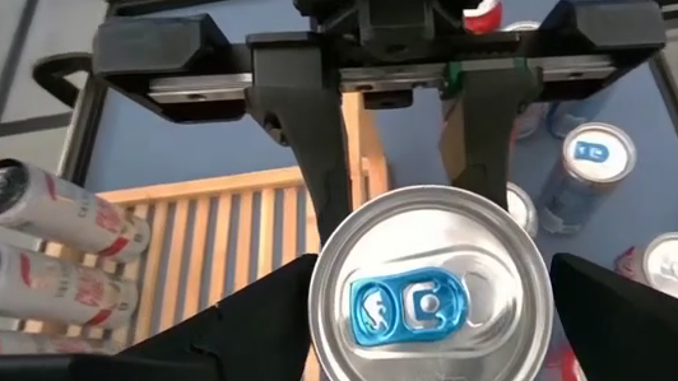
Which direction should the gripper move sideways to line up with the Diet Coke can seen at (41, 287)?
left
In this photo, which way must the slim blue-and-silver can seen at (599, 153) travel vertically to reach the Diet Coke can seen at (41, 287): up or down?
down
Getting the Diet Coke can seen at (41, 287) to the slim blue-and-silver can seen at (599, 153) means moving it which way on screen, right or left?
right
